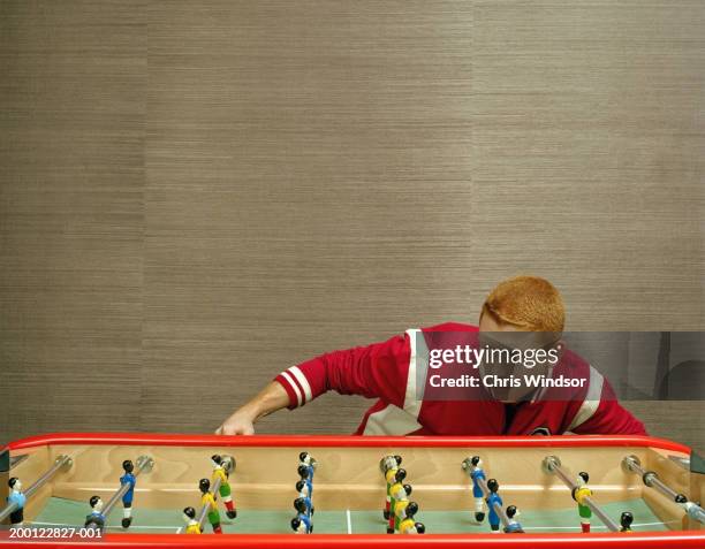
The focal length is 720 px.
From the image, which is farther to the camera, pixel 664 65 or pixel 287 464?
pixel 664 65

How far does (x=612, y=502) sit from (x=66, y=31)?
103 inches

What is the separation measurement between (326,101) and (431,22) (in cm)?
53

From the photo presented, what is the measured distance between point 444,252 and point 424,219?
0.51ft

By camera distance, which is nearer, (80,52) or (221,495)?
(221,495)

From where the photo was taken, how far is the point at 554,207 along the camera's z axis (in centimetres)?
288

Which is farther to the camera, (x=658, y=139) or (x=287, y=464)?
(x=658, y=139)

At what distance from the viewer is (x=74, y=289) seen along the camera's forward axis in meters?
2.90

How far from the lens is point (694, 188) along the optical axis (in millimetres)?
2883

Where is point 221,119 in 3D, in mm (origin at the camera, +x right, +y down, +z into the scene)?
(-525, -624, 2879)

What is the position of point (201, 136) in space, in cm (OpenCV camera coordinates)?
(-61, -55, 288)

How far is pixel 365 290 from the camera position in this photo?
2.89 metres

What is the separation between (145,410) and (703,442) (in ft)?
7.48

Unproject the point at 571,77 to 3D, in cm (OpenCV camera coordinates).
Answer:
(88, -79, 288)

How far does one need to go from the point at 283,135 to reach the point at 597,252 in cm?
134

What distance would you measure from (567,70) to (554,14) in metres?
0.24

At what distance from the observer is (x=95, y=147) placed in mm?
2885

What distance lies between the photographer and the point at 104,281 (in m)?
2.90

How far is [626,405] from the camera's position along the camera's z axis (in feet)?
9.55

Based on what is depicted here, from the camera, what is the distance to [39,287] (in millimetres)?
2896

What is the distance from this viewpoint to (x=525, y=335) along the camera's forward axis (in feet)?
6.25
